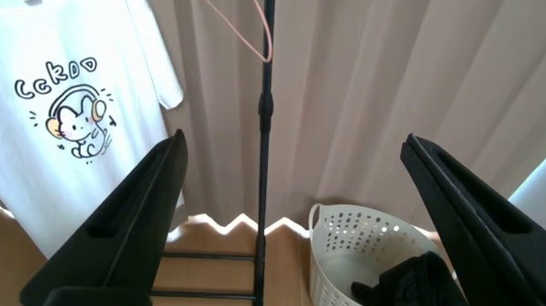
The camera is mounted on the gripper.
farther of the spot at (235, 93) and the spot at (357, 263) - the spot at (357, 263)
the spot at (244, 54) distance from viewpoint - 83.3 centimeters
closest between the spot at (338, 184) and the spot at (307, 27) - the spot at (307, 27)
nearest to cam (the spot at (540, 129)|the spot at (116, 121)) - the spot at (116, 121)
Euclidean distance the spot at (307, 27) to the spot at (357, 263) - 95.9 centimeters
